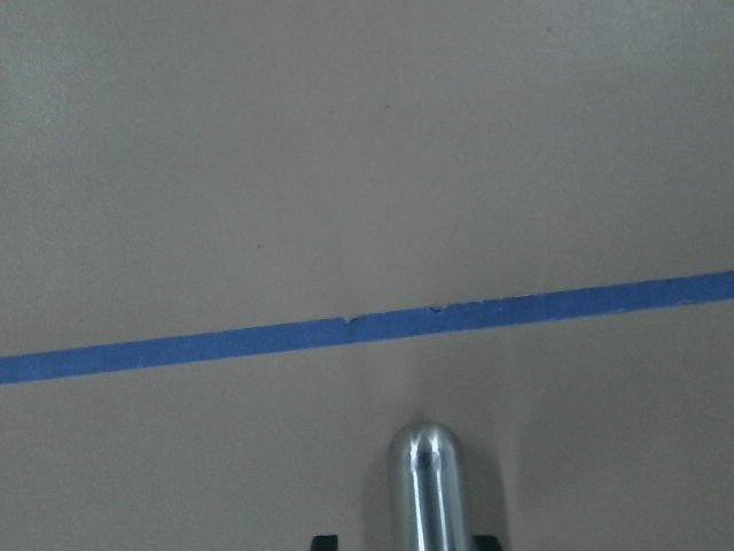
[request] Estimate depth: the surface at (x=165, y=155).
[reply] 198 millimetres.
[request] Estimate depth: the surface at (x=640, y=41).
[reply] 196 millimetres.
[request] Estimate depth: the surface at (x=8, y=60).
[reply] 207 millimetres.
